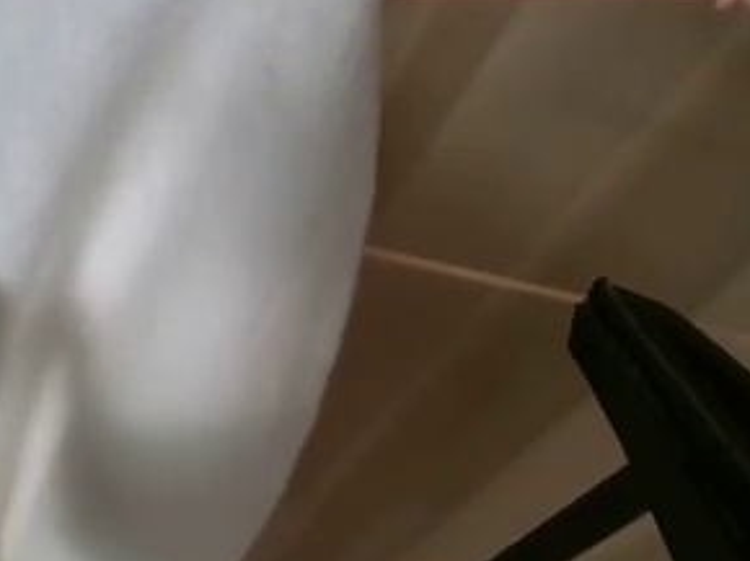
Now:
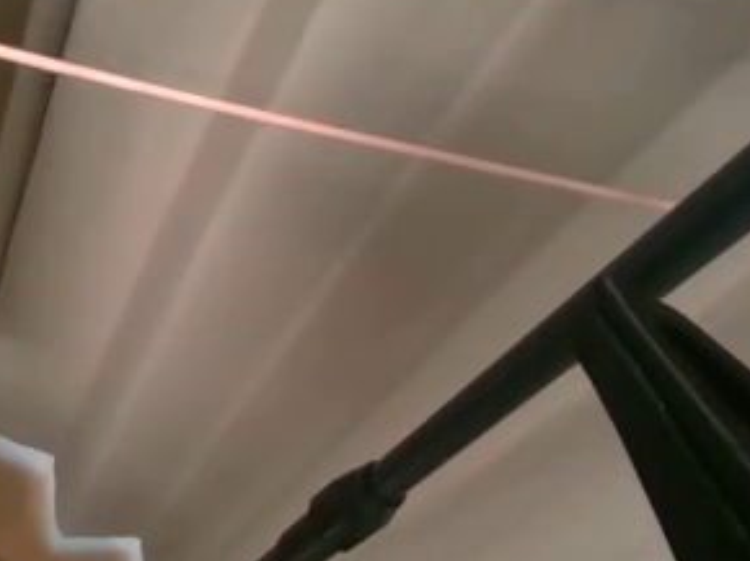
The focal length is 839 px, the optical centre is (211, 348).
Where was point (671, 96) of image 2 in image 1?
out of view
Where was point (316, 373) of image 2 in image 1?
[390, 482]
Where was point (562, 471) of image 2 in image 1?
out of view
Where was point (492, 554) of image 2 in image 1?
out of view
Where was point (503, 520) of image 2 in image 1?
out of view
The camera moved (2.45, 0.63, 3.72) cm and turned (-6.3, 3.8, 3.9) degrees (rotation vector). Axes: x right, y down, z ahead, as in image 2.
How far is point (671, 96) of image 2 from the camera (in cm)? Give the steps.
Match in image 1: out of view, so can't triangulate
Estimated depth ≈ 43.5 cm
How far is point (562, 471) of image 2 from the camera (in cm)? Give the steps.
Match in image 1: out of view, so can't triangulate
Estimated depth ≈ 62.2 cm
